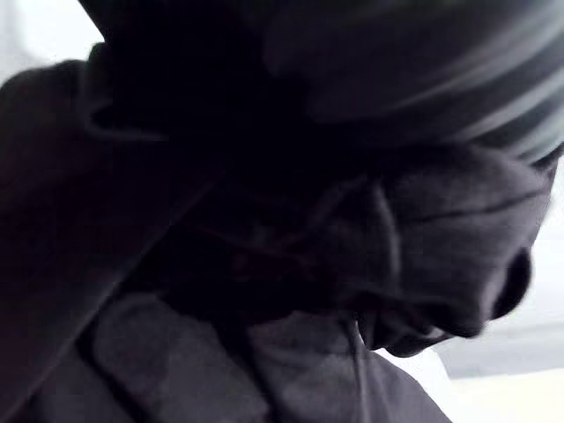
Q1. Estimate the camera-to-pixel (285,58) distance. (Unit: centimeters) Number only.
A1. 6.3

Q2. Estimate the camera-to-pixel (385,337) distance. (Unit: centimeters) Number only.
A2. 9.5

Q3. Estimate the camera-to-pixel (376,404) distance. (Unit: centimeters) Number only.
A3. 11.9

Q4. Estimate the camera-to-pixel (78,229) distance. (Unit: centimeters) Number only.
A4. 6.9

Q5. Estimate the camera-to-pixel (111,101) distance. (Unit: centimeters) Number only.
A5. 7.3

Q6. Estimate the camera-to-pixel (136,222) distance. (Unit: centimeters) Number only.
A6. 6.6

